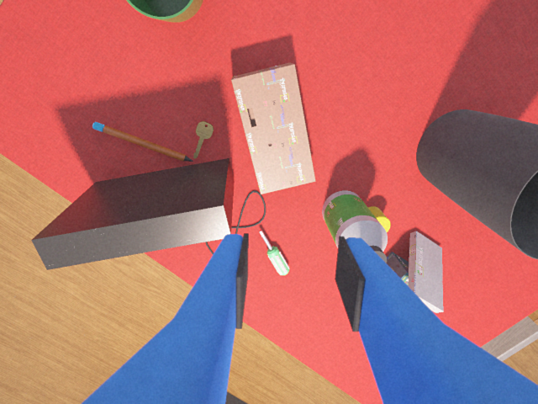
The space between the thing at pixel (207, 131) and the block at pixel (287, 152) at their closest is 1.7 in.
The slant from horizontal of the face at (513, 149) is 90°.
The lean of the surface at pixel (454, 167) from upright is 1°.
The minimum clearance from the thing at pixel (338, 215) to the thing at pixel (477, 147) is 3.7 in.
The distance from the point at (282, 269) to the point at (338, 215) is 5.8 in.
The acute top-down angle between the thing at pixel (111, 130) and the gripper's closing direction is 21°.
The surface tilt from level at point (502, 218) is 90°.
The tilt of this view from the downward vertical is 24°.
